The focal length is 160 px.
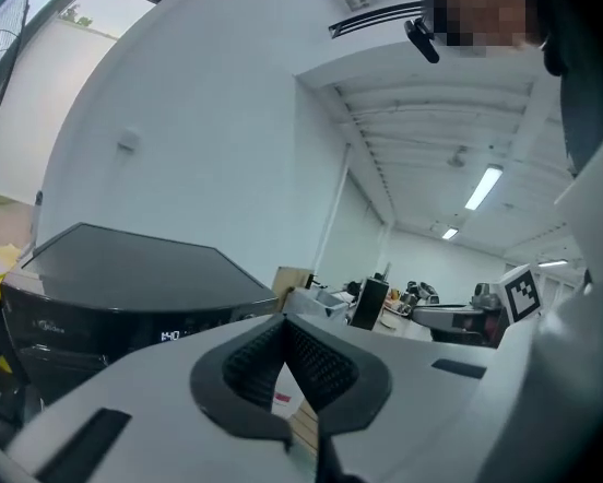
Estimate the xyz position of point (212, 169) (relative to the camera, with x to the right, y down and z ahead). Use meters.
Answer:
(-0.541, -0.441, 0.871)

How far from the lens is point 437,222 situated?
3.936m

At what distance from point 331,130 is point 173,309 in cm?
210.8

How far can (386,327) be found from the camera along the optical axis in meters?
3.459

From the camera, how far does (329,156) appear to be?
1771 millimetres

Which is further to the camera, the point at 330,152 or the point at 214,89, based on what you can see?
the point at 330,152

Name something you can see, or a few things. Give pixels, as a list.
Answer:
- machine [118, 278]

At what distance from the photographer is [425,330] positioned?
11.230ft

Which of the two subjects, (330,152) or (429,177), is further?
(429,177)

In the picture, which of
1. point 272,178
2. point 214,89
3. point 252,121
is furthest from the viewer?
point 272,178

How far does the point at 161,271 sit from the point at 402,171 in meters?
3.307

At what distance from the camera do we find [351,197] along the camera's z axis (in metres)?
2.876

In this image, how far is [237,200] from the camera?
106.4 cm

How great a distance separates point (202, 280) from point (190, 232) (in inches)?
25.86

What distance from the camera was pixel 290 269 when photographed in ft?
5.544

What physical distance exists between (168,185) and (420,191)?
391.6cm

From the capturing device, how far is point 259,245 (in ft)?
4.341

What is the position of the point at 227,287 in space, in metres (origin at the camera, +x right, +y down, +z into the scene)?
(-0.192, 0.125, 0.402)
